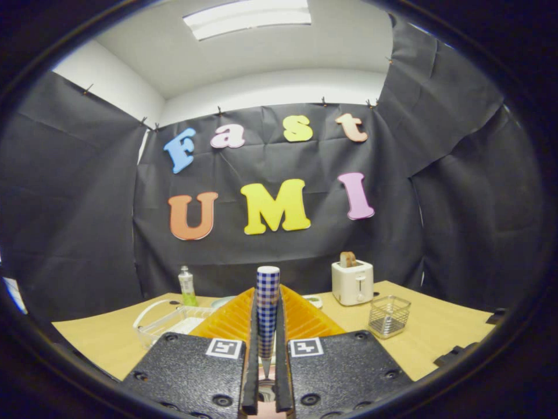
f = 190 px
Q1. how far away is the small green bottle seen at (188,287) from the camera in this shot
Measure in centimeters. Round it.
A1. 63

Q2. camera to the white toaster seen at (352,281) distance pls
Measure in centimeters. Round it.
A2. 56

Q3. distance from camera to the spot at (354,139), in centimeters? Round it.
A3. 109

Q4. How far from the camera would you say the spot at (307,251) is, in centimeters? Round it.
A4. 93

